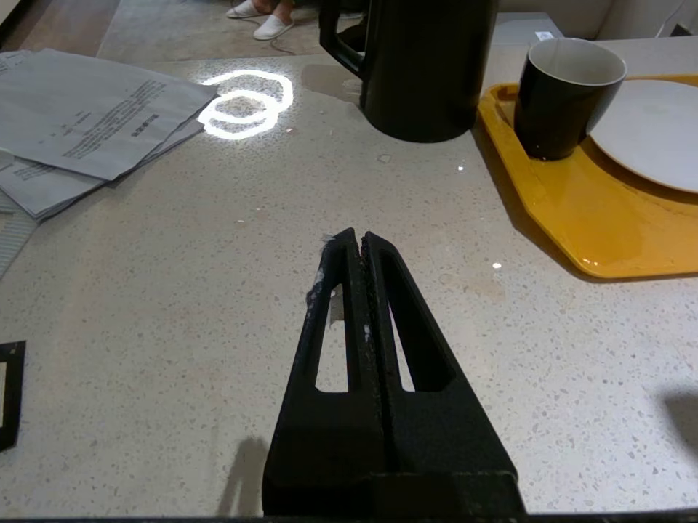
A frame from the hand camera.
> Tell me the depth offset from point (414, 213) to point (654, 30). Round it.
140cm.
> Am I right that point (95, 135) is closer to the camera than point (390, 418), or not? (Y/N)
N.
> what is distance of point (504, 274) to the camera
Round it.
43cm.
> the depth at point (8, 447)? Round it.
31cm.
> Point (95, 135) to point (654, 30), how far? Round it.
211cm.
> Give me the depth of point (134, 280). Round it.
41cm.
